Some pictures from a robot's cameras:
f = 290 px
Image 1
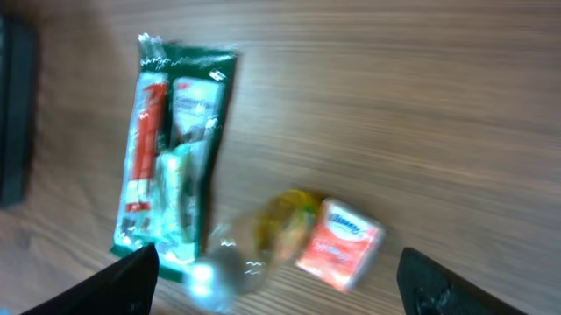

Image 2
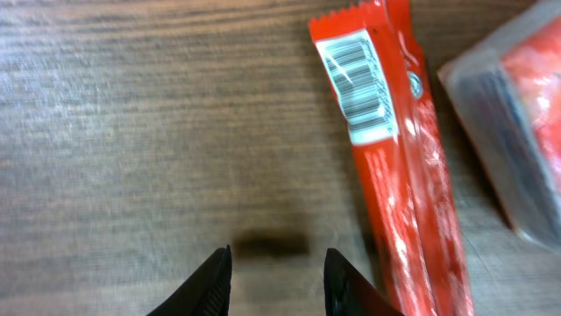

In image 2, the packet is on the right.
